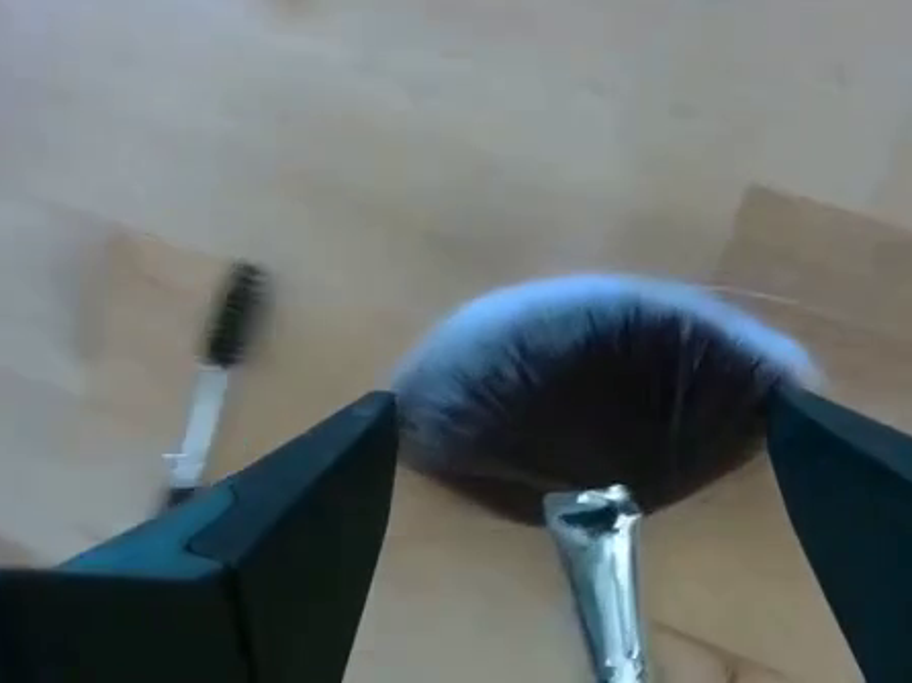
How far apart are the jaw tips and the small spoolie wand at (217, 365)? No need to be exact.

0.09 meters

